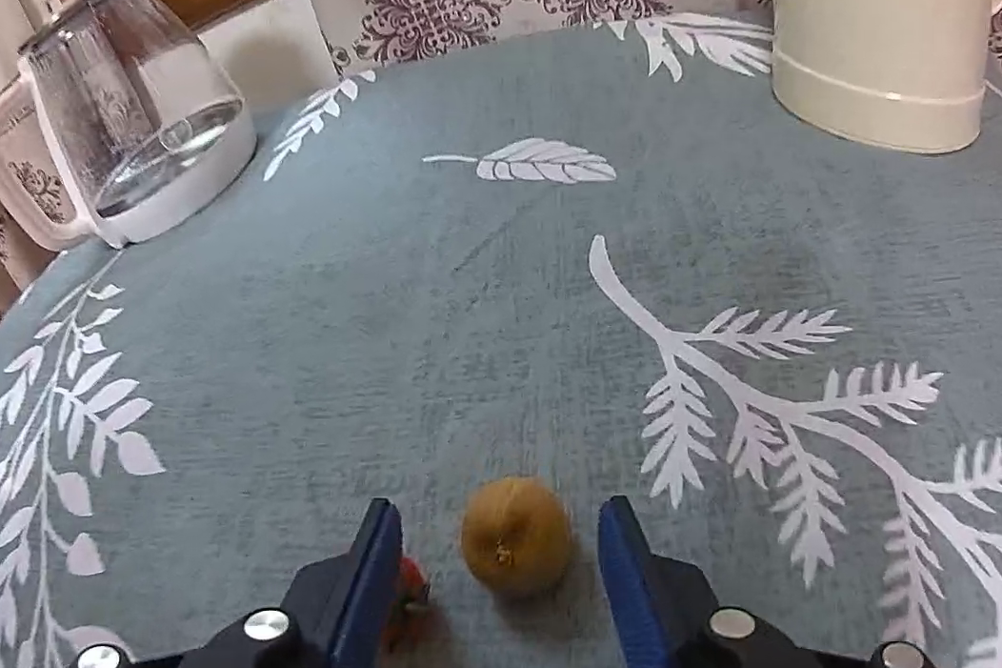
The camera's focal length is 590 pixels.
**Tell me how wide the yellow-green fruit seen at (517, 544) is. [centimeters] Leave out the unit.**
2.5

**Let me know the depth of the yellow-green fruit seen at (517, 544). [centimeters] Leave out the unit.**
12.6

